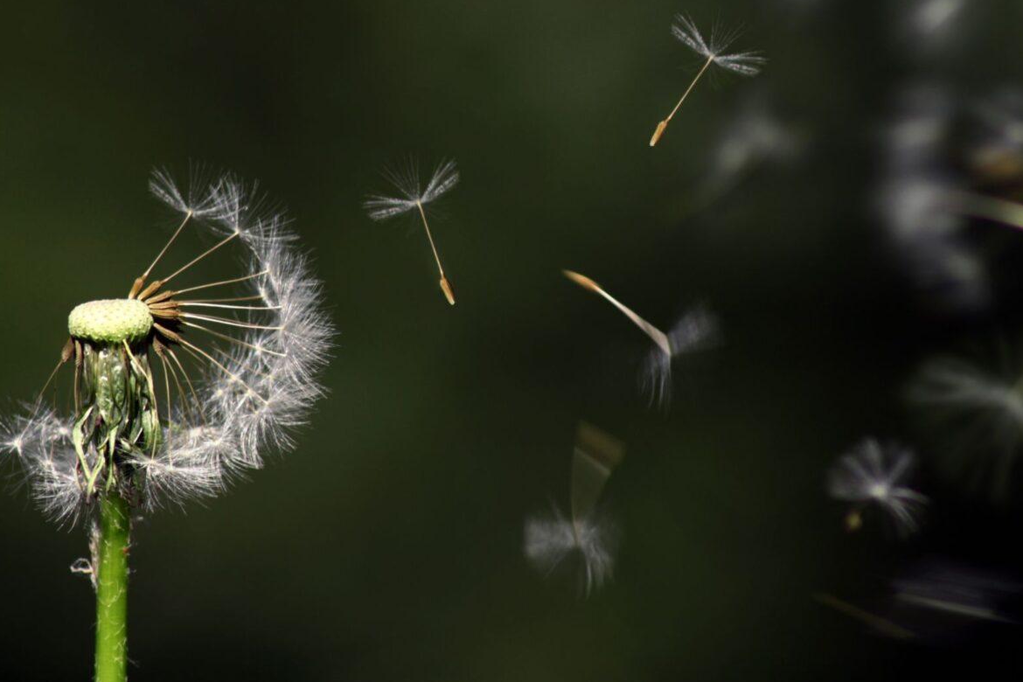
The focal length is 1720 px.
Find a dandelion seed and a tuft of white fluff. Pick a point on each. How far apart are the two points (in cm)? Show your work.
Dandelion seed: at (581, 516), depth ≈ 16.4 cm
Tuft of white fluff: at (878, 482), depth ≈ 16.4 cm
Offset across the image ≈ 2.8 cm
Depth offset = 16.4 − 16.4 = 0.0 cm
Total distance = √(offset across the image² + depth offset²) = √(2.8² + 0.0²) = 2.8 cm
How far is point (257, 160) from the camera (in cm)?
16.2
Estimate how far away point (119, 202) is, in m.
0.163
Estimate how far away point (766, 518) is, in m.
0.165
